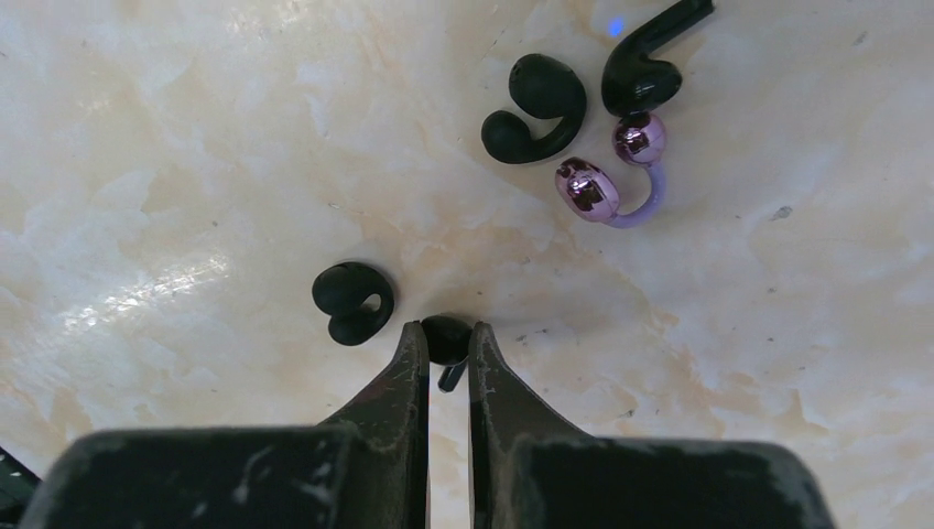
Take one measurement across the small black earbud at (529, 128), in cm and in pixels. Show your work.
True size: about 2.6 cm
Endpoints: (511, 163), (564, 64)
Size in pixels = sqrt((564 - 511)^2 + (163 - 64)^2) = 112 px
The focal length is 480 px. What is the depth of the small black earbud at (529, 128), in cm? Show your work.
Distance = focal length * true size / size in pixels = 480 * 2.6 / 112 = 11.1 cm
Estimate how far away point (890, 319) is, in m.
0.148
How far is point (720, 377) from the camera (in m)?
0.162
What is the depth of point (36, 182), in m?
0.137
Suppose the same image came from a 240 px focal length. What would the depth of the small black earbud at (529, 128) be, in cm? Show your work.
Distance = focal length * true size / size in pixels = 240 * 2.6 / 112 = 5.6 cm
